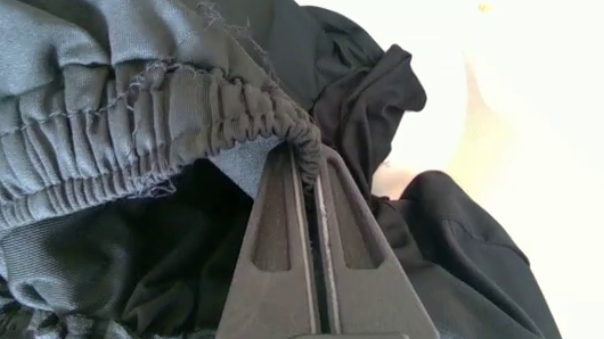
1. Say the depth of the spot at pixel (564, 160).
Around 33.0 cm.
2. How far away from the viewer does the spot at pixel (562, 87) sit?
Around 34.5 cm.
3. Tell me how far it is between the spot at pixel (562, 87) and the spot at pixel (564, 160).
Around 6.8 cm.
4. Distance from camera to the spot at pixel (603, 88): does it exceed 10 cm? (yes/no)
Yes.
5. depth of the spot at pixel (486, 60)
Around 41.1 cm.
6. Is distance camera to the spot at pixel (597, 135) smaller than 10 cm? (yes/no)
No.
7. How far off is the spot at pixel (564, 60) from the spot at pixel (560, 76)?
Around 1.4 cm.
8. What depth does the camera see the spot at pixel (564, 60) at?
Around 34.1 cm.
